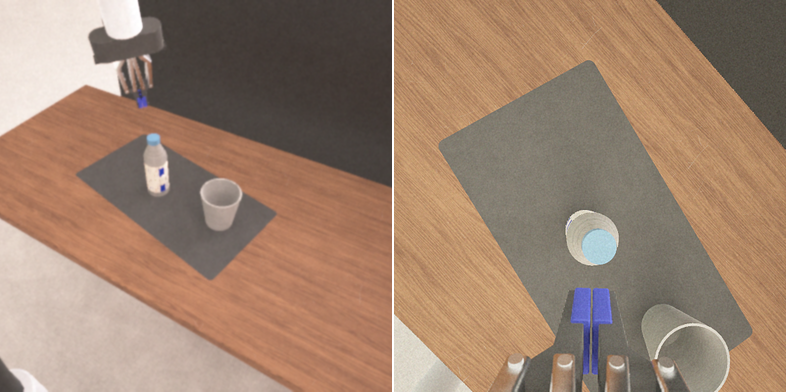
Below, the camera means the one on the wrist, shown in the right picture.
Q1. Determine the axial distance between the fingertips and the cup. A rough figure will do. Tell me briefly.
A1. The cup is 22cm ahead.

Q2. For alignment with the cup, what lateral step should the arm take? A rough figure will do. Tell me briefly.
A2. Maybe 13cm right.

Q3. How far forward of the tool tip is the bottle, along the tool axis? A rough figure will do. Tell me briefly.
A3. 10cm along the approach axis.

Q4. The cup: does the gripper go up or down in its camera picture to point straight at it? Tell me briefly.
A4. Looks like down.

